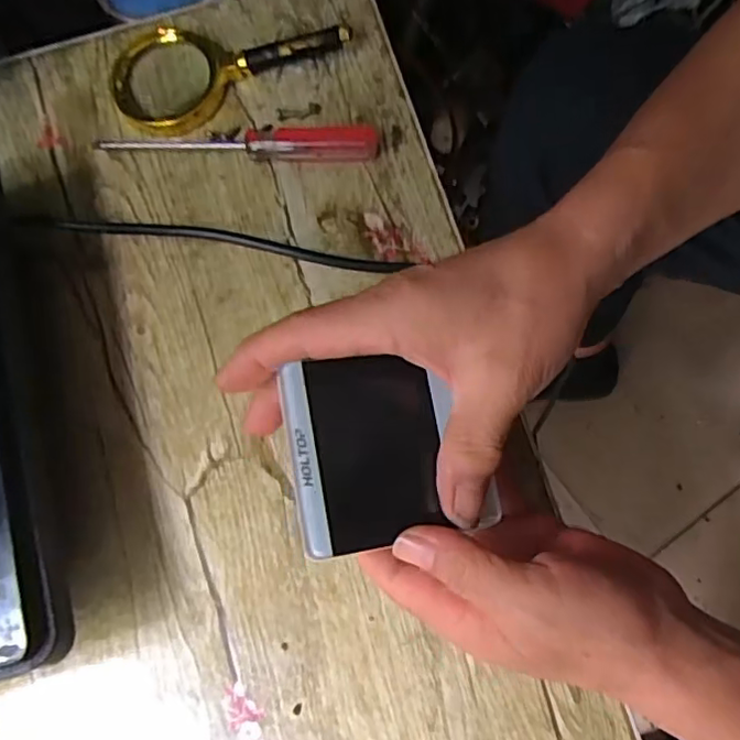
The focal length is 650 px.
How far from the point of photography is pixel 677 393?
0.803m

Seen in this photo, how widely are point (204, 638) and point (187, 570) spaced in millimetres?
37

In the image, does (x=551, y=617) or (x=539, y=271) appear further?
(x=539, y=271)

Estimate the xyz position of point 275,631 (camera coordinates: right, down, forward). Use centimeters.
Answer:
(-4.8, 14.0, 34.6)

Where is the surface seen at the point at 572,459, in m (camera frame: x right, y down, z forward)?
(0.264, 0.117, 0.803)

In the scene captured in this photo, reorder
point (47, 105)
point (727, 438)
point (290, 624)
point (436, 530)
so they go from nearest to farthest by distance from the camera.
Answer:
point (436, 530), point (290, 624), point (47, 105), point (727, 438)

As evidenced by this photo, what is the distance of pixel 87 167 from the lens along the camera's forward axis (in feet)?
1.520

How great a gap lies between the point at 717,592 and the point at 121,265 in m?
0.718

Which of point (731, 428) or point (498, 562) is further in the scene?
point (731, 428)

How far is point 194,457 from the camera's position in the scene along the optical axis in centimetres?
38.4

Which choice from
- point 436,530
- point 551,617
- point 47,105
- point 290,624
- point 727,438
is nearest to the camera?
point 551,617

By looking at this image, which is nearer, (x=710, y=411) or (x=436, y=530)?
(x=436, y=530)

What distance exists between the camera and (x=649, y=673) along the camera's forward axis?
0.752ft

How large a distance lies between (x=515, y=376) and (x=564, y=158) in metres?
0.696

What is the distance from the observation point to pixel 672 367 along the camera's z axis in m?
0.808

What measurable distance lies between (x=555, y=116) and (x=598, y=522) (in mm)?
539

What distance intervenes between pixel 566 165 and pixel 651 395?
326mm

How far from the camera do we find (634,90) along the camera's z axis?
2.858 feet

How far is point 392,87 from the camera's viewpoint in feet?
1.451

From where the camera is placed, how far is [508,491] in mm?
319

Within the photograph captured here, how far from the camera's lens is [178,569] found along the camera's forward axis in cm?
36.4

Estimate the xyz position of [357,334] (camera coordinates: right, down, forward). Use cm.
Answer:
(-0.3, -1.3, 27.6)

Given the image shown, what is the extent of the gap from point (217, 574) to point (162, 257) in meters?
0.194
